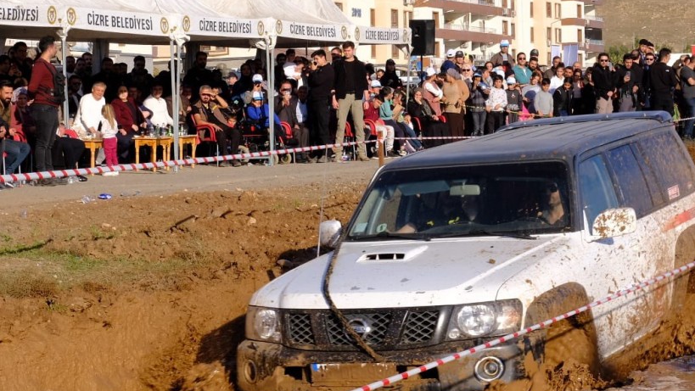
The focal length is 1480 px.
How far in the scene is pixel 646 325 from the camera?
11050 millimetres

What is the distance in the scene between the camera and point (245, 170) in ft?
82.6

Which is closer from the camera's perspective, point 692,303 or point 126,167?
point 692,303

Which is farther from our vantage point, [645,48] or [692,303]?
[645,48]

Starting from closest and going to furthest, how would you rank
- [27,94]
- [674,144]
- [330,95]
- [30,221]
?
[674,144] → [30,221] → [27,94] → [330,95]

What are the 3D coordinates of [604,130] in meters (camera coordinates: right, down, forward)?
(1.99, -0.51, 11.76)

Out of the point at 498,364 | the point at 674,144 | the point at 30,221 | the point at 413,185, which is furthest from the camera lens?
the point at 30,221

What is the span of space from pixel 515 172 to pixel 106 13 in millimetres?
14912

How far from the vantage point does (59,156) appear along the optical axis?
71.4 ft

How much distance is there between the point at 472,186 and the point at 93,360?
124 inches

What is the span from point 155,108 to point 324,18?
28.1 ft

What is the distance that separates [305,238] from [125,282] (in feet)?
10.9

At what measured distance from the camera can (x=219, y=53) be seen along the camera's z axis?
66412mm

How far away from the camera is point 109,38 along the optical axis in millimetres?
28357

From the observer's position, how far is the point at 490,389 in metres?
9.15

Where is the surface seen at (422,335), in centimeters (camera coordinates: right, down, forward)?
(46, 86, 917)

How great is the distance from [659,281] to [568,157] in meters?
1.35

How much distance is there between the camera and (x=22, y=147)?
67.1 feet

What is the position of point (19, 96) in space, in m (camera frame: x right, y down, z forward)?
(-4.90, -1.50, 21.88)

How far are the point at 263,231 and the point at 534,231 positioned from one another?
6.86 meters

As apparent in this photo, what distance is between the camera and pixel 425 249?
390 inches

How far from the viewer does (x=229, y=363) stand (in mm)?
10445

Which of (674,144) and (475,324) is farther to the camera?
(674,144)
